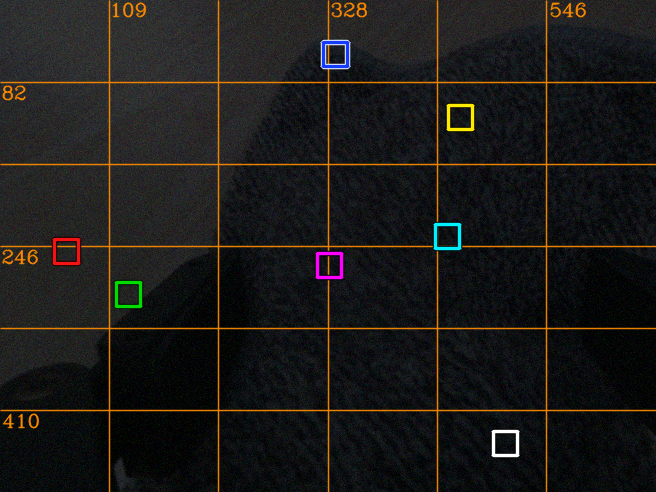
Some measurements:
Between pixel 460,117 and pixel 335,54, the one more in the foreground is pixel 460,117.
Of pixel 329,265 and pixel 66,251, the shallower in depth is pixel 329,265.
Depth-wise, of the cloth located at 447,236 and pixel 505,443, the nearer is pixel 505,443.
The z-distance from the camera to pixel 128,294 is 4.6 inches.
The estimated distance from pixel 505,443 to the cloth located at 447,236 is 1.7 inches.
